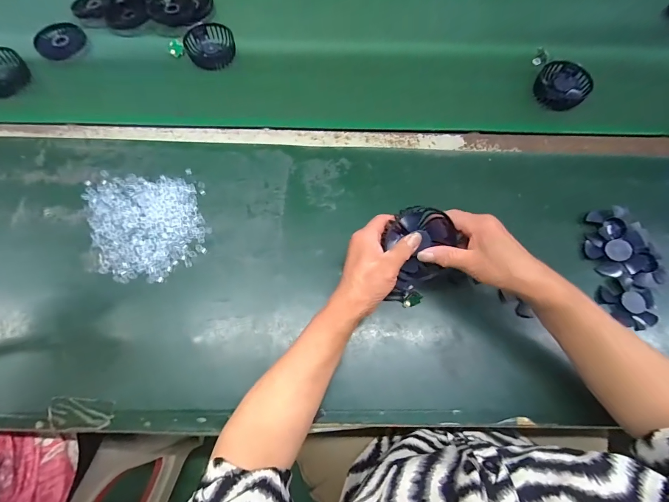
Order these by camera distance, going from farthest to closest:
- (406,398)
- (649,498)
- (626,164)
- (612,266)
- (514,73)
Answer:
(514,73), (626,164), (612,266), (406,398), (649,498)

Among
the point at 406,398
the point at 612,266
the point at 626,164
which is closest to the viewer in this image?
the point at 406,398

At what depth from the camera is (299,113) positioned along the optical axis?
1059 millimetres

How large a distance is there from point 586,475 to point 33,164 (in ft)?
2.541

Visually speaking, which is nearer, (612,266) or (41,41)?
(612,266)

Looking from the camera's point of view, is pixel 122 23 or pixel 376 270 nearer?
pixel 376 270

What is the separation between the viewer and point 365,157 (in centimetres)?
52.0

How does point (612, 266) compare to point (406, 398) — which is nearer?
point (406, 398)

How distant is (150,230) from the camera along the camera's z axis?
0.457 metres

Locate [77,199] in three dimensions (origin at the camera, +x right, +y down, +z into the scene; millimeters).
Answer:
(-385, -77, 484)

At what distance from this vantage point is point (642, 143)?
48.0 cm

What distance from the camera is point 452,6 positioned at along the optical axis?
3.732 feet

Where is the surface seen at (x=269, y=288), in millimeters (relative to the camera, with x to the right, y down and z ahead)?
(-90, 52, 443)

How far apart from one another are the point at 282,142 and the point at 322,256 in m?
0.214

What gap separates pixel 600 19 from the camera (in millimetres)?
855

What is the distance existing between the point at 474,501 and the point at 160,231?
467 mm

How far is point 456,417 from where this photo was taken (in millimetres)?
393

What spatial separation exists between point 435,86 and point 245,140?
2.068 ft

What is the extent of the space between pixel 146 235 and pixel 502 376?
0.519 meters

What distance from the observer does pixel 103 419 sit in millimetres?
383

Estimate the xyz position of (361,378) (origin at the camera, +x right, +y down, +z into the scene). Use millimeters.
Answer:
(33, 161, 407)

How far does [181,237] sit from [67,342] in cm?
19.1

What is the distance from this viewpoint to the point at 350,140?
20.99 inches
